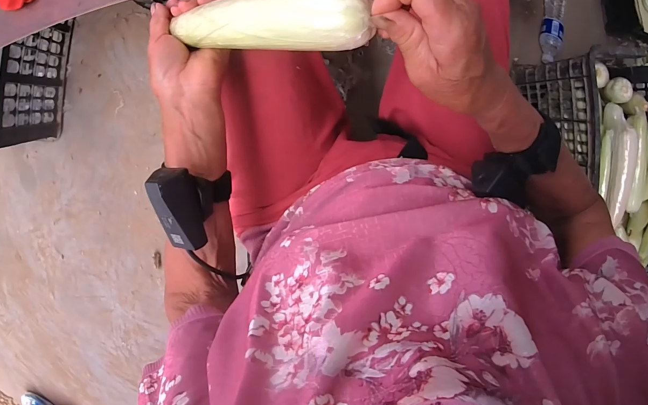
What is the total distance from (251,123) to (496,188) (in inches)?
9.48

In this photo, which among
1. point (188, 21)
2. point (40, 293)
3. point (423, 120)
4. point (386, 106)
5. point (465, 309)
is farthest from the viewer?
point (40, 293)

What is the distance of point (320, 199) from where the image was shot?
0.956ft

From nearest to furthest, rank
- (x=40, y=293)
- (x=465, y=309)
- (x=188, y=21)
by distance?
(x=465, y=309)
(x=188, y=21)
(x=40, y=293)

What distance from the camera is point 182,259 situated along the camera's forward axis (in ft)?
0.999

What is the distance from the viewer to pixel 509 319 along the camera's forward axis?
0.148m

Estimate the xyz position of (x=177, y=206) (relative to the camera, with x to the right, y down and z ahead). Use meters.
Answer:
(-0.112, 0.005, 0.239)

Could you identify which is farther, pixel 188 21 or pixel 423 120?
pixel 423 120

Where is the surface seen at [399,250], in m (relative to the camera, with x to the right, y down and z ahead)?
(0.053, 0.034, 0.226)

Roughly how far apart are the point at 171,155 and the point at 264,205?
12.9 centimetres

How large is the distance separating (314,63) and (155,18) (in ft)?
0.599

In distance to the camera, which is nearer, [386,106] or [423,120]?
[423,120]

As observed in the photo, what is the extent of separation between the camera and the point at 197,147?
26.7cm

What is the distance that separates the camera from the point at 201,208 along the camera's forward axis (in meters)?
0.259

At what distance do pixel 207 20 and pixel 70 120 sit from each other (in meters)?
0.687

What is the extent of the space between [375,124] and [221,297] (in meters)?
0.316

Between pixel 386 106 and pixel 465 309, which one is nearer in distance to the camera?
pixel 465 309

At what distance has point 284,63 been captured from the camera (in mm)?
311

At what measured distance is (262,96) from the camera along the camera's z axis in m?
0.311

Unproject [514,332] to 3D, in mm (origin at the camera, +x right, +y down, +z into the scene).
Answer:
(100, 69, 142)

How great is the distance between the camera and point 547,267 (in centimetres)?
19.1

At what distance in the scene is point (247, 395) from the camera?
164 mm

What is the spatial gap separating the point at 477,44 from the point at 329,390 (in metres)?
0.207
